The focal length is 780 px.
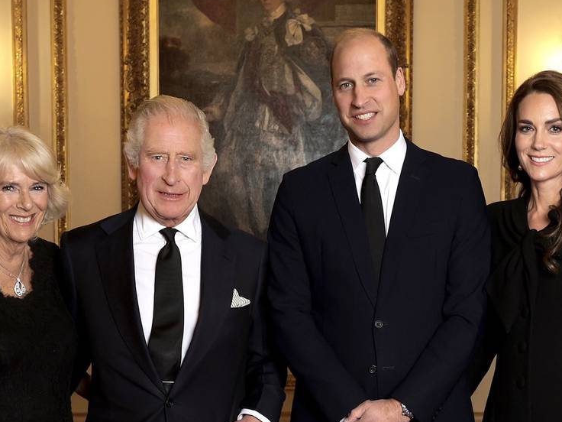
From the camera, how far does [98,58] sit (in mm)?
5405

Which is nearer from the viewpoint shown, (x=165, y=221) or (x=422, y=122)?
(x=165, y=221)

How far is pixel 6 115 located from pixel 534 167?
391 cm

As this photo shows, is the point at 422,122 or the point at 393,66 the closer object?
the point at 393,66

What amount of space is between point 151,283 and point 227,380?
368 millimetres

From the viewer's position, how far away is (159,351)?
7.42 feet

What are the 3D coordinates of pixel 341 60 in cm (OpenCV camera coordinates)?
(19, -47, 246)

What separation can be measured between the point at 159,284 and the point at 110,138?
3321 millimetres

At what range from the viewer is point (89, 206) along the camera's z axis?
17.8 ft

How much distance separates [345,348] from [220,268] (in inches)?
17.5

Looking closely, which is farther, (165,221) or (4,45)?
(4,45)

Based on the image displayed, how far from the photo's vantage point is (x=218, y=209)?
5.42 metres

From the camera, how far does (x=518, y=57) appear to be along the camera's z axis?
215 inches

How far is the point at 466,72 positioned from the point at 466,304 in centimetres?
346

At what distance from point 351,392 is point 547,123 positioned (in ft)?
3.42

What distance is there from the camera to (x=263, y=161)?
542 cm

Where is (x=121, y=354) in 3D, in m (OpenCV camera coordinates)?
(-0.46, 0.42, 2.26)

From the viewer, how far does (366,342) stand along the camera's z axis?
231cm

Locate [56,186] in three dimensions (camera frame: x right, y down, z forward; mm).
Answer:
(-706, -76, 2447)

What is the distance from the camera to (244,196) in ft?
17.7

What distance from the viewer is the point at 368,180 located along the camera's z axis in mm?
2439
